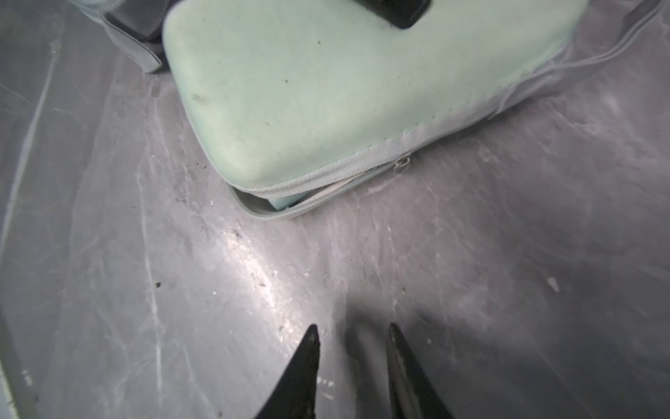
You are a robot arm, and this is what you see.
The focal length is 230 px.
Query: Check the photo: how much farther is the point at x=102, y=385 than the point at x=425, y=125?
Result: 2.3 cm
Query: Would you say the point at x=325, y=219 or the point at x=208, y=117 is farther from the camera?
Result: the point at x=325, y=219
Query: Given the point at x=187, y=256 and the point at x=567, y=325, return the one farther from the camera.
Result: the point at x=187, y=256
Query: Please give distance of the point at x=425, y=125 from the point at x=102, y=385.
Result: 19.9 cm
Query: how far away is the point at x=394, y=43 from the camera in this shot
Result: 9.5 cm
